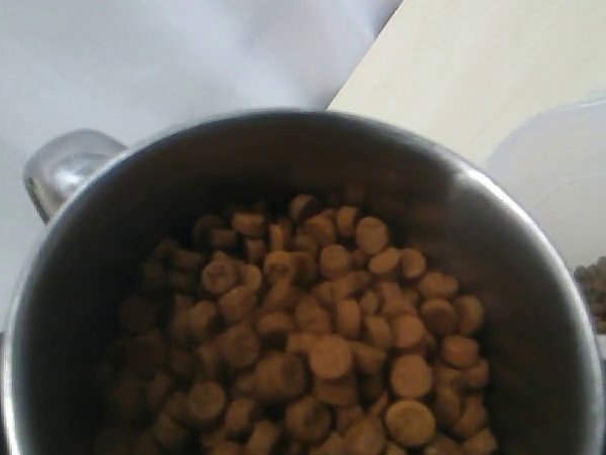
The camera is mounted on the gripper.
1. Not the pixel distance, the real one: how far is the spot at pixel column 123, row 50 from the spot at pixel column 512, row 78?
11.4 inches.
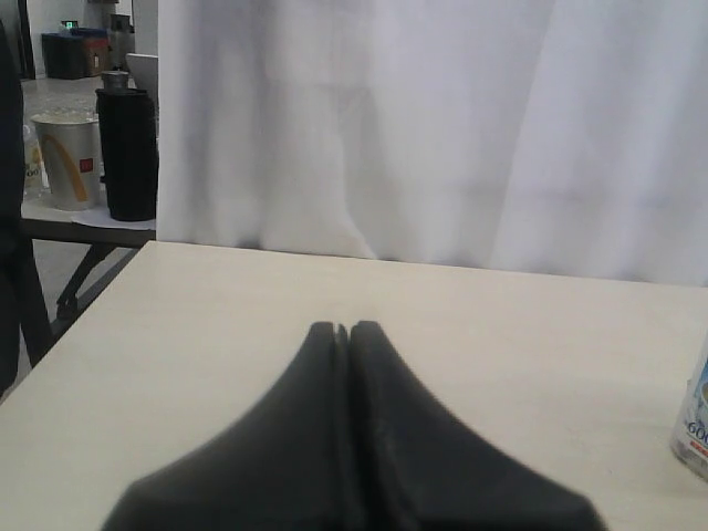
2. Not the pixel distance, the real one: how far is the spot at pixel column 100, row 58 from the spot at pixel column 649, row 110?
177.2 inches.
